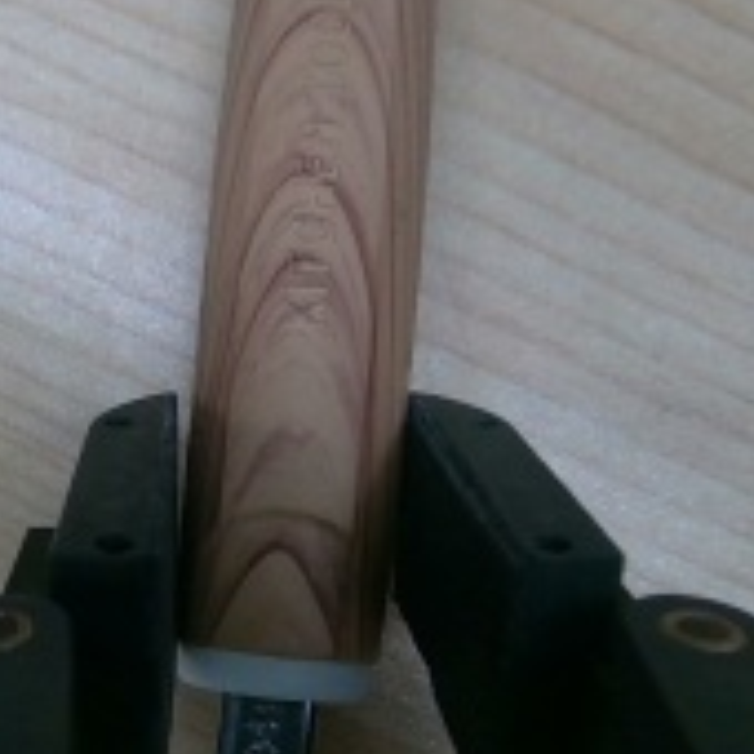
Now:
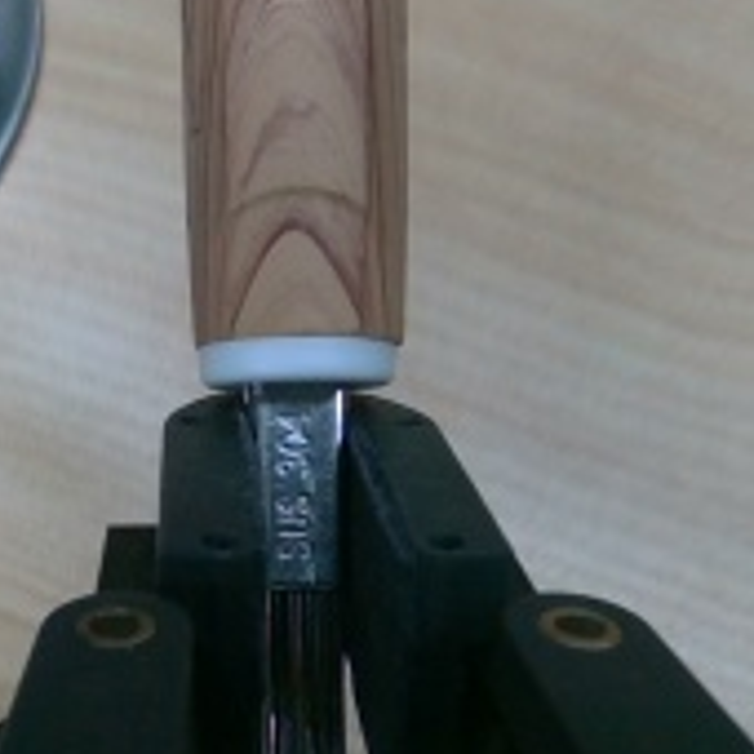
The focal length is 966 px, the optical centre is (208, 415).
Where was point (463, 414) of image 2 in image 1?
[529, 350]
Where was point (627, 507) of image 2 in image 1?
[746, 499]
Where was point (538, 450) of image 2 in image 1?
[631, 409]
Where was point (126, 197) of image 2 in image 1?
out of view
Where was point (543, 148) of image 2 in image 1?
out of view
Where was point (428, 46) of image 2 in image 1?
out of view
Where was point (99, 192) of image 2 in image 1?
out of view
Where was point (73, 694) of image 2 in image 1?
on the gripper
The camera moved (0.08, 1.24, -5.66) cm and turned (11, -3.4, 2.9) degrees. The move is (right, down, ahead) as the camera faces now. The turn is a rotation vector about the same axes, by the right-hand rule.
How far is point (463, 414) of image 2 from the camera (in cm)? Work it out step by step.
Same point in image 1: (529, 350)
Lens distortion: small
With the camera's turn undone = (529, 350) rotated by (-11, 3.4, -2.9) degrees = (596, 519)
Disparity in x = 596 - 463 = 133 px
Pixels from centre = 596 - 208 = 388 px
Depth = (focal length · move right - pixels from centre · move ahead) / disparity = (966 · 0.08 - 388 · (-5.66)) / 133 = (77.28 - (-2196.08)) / 133 = 2273.36 / 133 = 17.1 cm
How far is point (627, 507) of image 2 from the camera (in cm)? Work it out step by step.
Same point in image 1: (746, 499)
Lens distortion: small
With the camera's turn undone = (746, 499) rotated by (-11, 3.4, -2.9) degrees = (853, 667)
Disparity in x = 853 - 627 = 226 px
Pixels from centre = 853 - 208 = 645 px
Depth = (focal length · move right - pixels from centre · move ahead) / disparity = (966 · 0.08 - 645 · (-5.66)) / 226 = (77.28 - (-3650.7)) / 226 = 3727.98 / 226 = 16.5 cm
